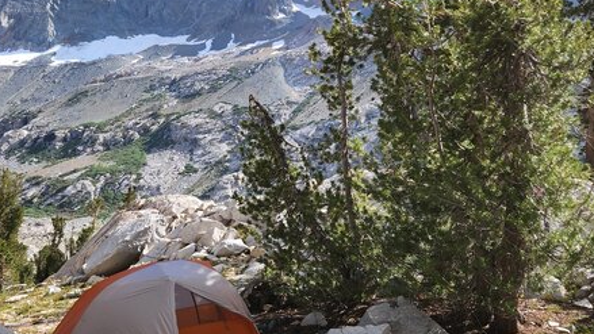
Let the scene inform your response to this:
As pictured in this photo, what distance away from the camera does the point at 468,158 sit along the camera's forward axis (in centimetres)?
1246

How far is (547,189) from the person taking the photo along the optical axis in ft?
38.7

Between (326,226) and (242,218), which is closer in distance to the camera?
(326,226)

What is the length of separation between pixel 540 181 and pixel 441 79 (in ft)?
9.94

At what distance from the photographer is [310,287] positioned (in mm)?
15054

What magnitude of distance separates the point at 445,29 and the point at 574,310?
7865mm

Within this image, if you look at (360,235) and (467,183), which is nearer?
(467,183)

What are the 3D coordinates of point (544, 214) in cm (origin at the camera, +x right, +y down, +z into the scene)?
(483, 94, 1181)

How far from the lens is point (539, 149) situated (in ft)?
39.2

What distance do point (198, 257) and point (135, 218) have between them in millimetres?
7944

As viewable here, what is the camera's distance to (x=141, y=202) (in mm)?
36339

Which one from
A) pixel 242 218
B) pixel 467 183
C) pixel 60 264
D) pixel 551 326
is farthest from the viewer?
pixel 60 264

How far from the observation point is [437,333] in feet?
41.8

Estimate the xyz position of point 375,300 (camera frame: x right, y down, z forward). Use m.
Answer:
(2.06, 3.57, 15.69)

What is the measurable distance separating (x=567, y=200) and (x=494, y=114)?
222cm

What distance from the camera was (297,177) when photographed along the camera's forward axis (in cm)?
1572

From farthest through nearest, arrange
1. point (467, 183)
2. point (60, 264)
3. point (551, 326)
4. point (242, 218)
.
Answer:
point (60, 264)
point (242, 218)
point (551, 326)
point (467, 183)

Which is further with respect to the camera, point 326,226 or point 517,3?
point 326,226

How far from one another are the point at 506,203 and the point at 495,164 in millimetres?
806

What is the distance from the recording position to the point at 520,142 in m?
12.0

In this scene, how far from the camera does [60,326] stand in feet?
42.2

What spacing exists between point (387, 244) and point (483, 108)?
11.7 feet

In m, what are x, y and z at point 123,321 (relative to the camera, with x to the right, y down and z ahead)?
(-3.57, 3.18, 11.87)
